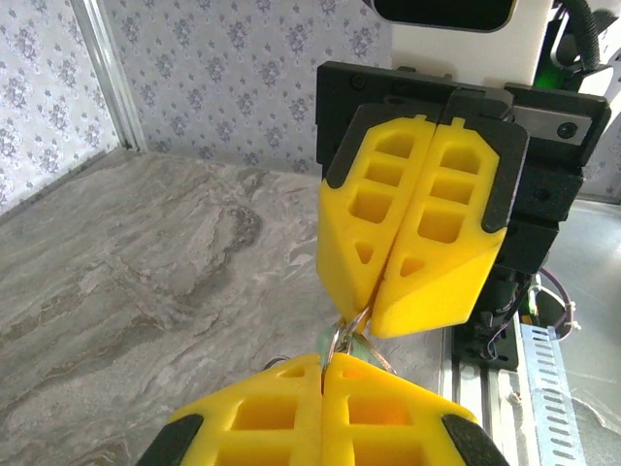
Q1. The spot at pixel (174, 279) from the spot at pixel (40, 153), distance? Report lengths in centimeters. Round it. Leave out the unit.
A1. 42

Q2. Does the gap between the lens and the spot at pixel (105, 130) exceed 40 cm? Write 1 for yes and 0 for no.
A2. 1

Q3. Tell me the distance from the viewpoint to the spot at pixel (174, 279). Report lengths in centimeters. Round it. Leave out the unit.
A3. 53

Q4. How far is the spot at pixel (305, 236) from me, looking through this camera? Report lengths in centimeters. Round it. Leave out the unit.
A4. 60

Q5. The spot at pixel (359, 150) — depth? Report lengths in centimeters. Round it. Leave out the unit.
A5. 12

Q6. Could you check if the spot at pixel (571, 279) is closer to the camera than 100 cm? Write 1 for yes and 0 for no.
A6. 1

